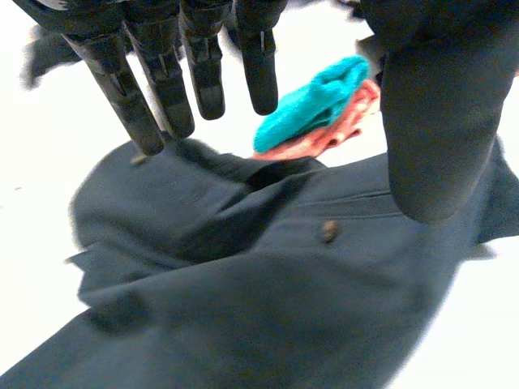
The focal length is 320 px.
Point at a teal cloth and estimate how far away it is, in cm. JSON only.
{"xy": [314, 105], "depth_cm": 48.3}
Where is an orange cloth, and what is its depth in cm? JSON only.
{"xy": [312, 143], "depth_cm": 51.9}
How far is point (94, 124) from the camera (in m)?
0.677
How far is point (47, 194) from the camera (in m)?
0.610
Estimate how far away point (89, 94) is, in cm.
67.4
